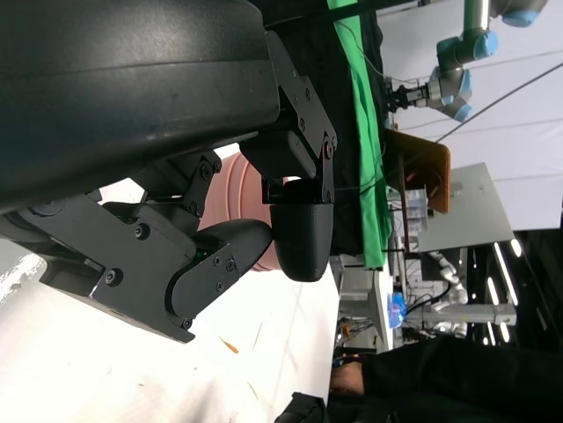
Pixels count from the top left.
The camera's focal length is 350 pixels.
excess range of the point at (520, 211) relative to the point at (198, 396): 2.07 m.
depth of the pink bowls at pixel (230, 189): 0.29 m.
the point at (504, 222) ↔ the pink bowls at pixel (230, 189) distance: 1.50 m.
